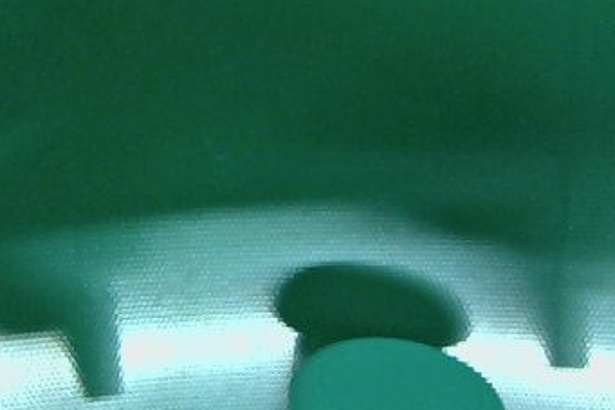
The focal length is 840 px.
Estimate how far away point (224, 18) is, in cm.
14.8
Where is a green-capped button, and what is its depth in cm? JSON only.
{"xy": [395, 409], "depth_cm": 14.6}
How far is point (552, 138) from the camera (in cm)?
15.4
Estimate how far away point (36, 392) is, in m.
0.160
